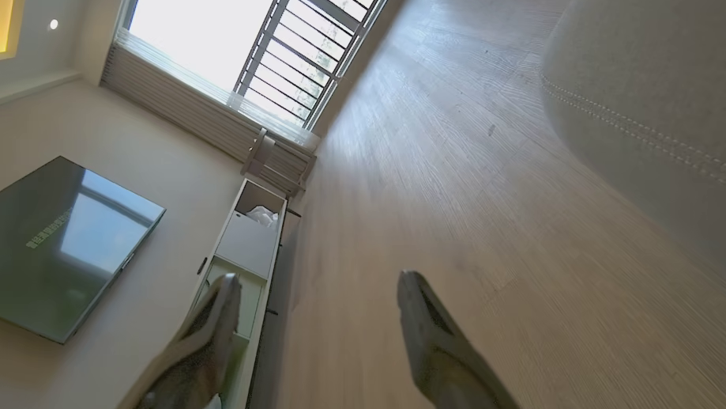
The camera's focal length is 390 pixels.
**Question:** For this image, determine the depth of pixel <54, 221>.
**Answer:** roughly 1.86 m

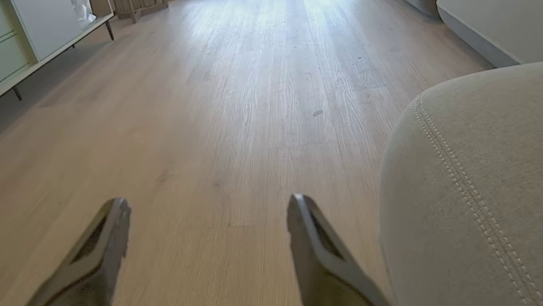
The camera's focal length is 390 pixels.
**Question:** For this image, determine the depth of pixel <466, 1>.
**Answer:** roughly 1.24 m

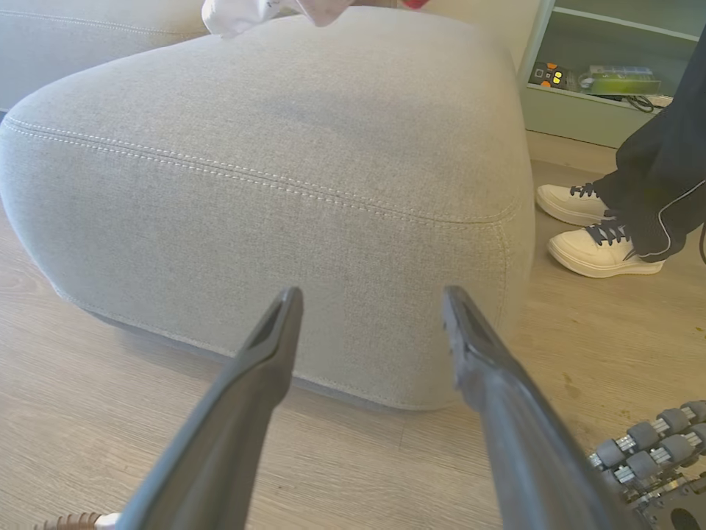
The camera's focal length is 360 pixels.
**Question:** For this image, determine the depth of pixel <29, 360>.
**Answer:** roughly 0.54 m

